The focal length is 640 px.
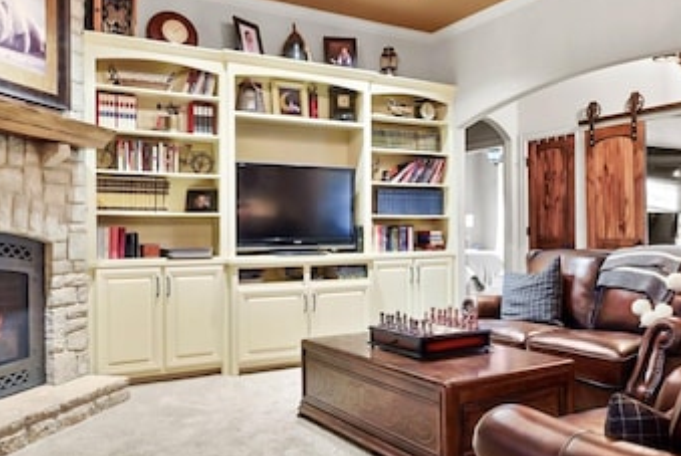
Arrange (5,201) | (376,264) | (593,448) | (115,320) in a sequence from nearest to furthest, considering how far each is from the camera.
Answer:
(593,448) → (5,201) → (115,320) → (376,264)

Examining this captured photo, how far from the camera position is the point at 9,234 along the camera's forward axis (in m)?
3.66

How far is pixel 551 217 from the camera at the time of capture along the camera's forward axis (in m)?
7.04

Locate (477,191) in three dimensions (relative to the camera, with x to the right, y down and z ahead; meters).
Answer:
(1.96, -0.51, 9.17)

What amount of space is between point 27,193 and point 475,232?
6534 mm

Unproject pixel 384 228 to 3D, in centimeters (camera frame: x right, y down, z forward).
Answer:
(40, 1, 571)

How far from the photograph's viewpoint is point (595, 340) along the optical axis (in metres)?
3.49

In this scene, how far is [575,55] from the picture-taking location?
4741mm

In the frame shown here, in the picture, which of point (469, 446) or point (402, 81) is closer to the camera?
point (469, 446)

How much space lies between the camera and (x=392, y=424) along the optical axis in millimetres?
2886

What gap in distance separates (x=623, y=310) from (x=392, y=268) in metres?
2.14

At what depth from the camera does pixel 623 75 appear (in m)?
6.53

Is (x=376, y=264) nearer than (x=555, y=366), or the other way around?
(x=555, y=366)

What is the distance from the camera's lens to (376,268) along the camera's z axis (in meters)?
5.42

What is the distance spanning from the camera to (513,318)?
421 cm

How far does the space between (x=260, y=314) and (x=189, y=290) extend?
57cm

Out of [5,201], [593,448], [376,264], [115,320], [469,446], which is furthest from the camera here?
[376,264]

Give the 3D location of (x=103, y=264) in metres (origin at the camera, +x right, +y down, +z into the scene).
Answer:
(-1.58, 0.25, 4.29)

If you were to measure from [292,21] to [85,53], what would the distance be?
1850mm

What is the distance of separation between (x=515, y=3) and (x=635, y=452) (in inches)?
183

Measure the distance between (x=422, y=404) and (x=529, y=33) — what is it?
3.57 metres

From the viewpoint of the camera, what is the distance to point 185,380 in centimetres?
459

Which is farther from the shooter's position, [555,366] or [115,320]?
[115,320]
